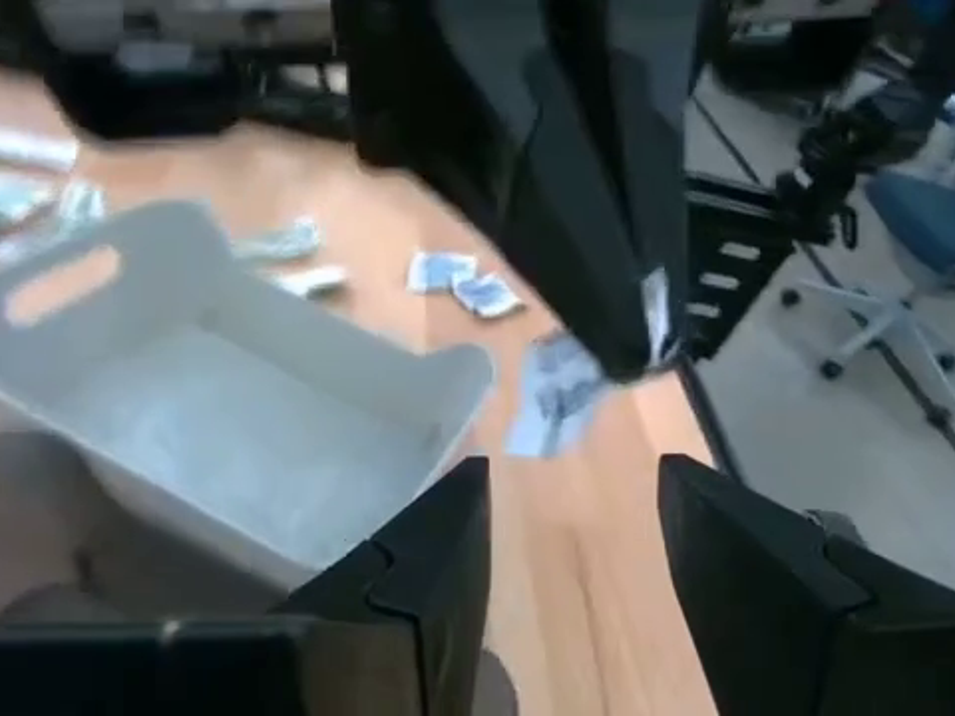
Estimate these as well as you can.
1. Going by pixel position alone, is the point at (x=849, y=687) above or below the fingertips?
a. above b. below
b.
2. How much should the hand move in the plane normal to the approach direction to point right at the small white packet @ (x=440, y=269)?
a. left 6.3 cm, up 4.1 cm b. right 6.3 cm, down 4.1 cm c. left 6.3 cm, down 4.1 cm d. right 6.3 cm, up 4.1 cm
c.
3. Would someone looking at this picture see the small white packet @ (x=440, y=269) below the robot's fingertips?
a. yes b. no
b.
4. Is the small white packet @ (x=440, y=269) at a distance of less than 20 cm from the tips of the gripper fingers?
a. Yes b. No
b.
